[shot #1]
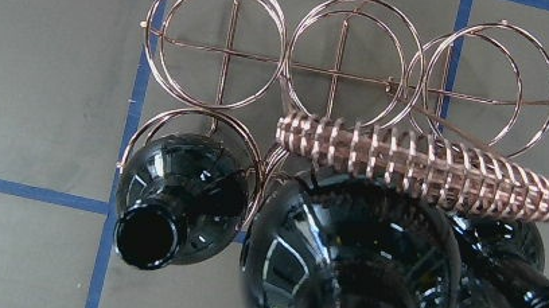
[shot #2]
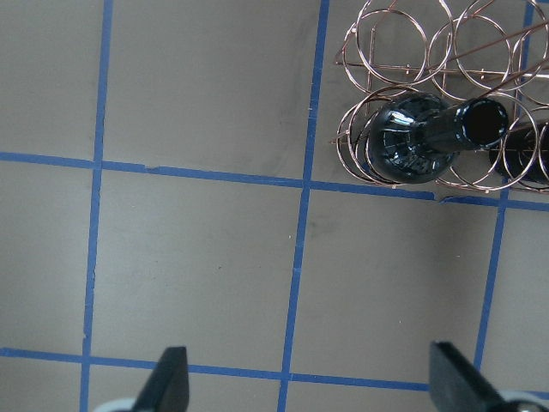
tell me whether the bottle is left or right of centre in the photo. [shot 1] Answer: left
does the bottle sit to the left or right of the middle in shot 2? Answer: right
